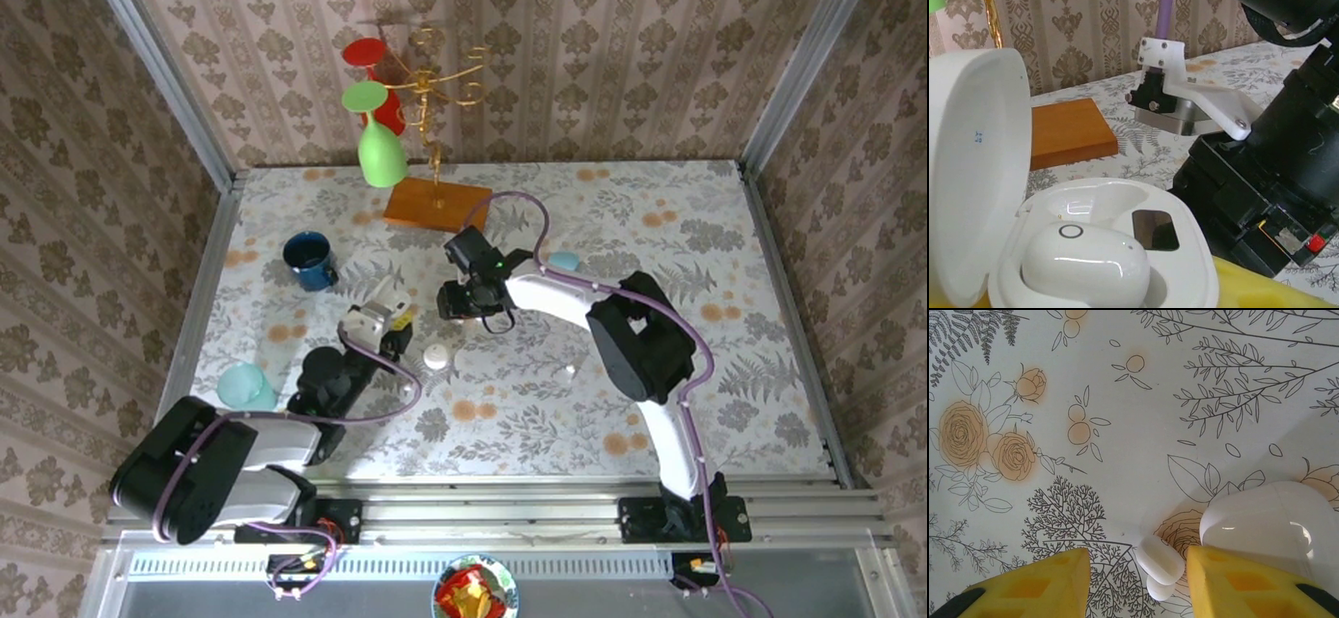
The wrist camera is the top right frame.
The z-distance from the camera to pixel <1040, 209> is 0.082 m.
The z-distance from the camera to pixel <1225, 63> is 0.651 m.
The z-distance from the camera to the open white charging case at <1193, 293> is 0.061 m.
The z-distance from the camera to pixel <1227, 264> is 0.081 m.
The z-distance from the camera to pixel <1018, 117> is 0.090 m.
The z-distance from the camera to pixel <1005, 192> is 0.083 m.
